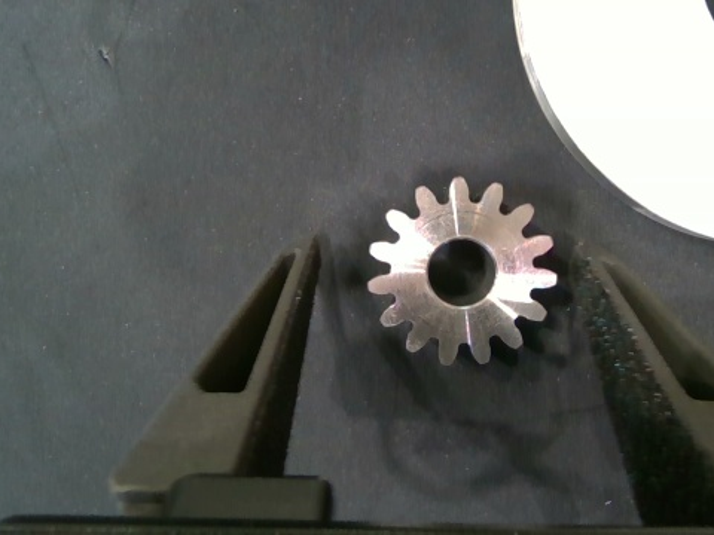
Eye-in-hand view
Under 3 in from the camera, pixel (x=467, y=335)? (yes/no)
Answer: no
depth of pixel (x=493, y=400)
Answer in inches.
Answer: approximately 5.2 in
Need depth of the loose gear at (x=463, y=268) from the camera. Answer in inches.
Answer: approximately 5.0 in
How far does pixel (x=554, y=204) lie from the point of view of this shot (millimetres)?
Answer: approximately 124 mm
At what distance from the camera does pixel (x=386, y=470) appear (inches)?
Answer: approximately 5.4 in
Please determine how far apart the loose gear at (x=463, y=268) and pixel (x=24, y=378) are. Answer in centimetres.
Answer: approximately 13.0 cm
